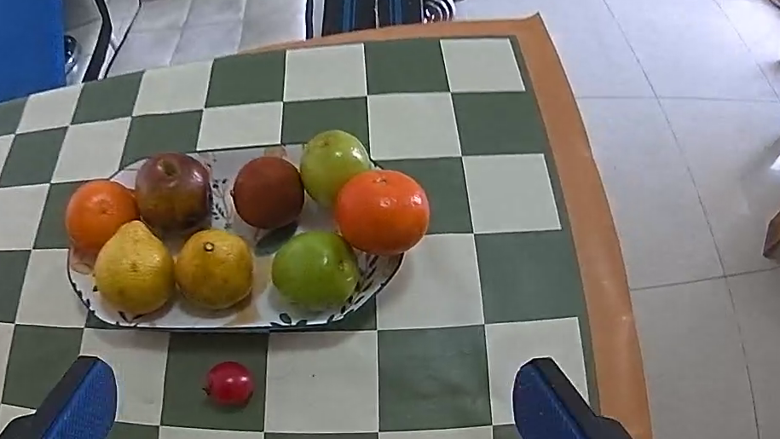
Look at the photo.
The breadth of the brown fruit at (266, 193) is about 0.05 meters.
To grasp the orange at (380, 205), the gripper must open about 0.06 meters.
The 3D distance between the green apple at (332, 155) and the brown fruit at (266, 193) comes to 0.06 meters.
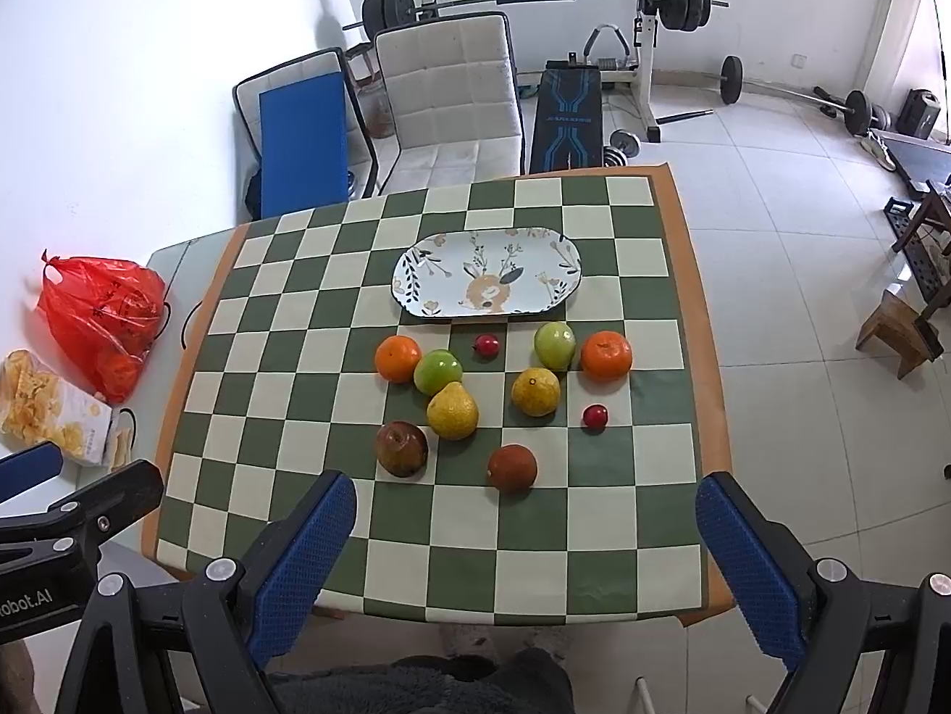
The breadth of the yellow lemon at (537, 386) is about 0.06 meters.
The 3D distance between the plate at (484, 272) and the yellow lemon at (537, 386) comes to 0.22 meters.
